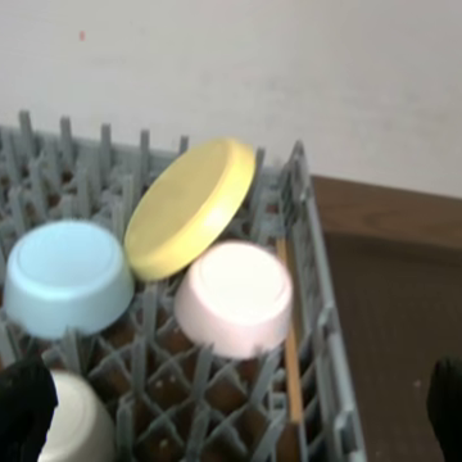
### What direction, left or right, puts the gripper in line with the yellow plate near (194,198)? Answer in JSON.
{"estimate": "left"}

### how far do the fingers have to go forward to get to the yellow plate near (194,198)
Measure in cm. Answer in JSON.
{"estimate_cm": 30.2}

